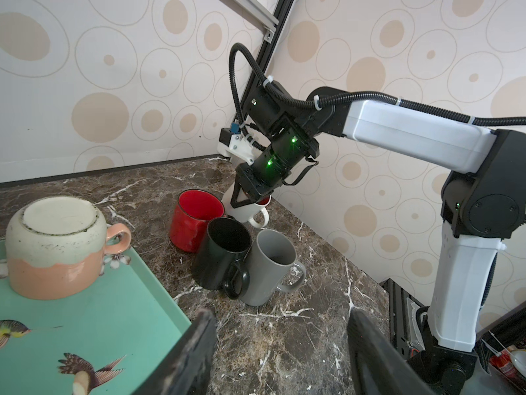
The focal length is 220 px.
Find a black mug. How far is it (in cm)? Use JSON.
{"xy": [221, 252], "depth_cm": 35.1}
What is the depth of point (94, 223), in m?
0.277
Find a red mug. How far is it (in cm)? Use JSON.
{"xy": [194, 219], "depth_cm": 38.4}
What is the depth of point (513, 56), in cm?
49.6
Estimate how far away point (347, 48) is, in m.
0.631
